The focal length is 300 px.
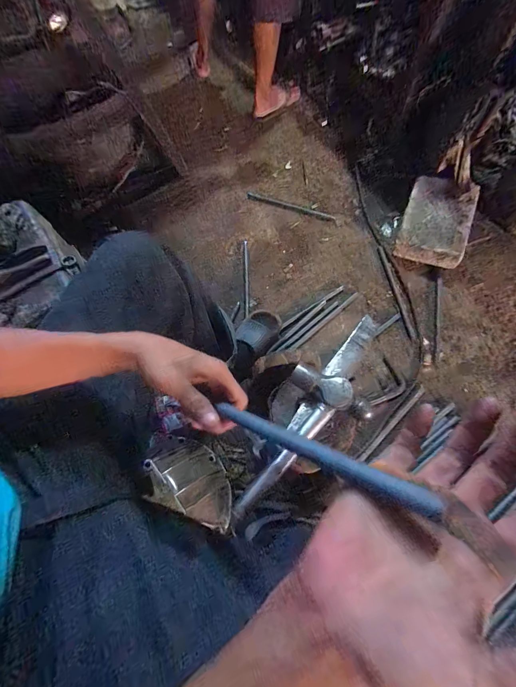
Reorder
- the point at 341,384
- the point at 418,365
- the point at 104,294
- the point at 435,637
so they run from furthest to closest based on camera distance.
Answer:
the point at 418,365, the point at 104,294, the point at 341,384, the point at 435,637

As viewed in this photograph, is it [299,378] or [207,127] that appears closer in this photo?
[299,378]

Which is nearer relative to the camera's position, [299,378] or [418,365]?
[299,378]

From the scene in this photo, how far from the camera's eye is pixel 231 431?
0.850 meters

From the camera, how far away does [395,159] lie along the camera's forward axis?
110.2 cm

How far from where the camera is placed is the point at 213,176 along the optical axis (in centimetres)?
114.8

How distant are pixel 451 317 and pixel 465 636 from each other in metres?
0.967

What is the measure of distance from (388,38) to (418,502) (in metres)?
1.379

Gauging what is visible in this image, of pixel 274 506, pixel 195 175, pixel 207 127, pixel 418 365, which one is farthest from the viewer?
pixel 207 127

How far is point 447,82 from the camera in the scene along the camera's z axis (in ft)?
3.178

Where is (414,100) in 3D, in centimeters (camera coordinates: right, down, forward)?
(53.4, -83.2, 104.2)

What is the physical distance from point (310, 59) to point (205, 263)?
2.847 ft

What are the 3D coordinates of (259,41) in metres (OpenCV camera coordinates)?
(0.005, -1.109, 1.119)

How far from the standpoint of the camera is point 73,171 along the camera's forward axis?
1.040 m

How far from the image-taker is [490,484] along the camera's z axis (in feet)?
0.585

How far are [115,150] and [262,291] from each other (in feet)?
2.400

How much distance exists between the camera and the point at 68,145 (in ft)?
3.207

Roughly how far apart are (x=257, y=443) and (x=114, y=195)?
99.8 cm

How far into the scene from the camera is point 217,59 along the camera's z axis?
1448mm

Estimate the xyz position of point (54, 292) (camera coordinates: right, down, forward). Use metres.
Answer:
(-0.411, -0.103, 0.617)

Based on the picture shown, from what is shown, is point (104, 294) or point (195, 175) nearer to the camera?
point (104, 294)

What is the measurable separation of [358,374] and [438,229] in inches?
20.87

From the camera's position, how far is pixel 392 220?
3.484 feet
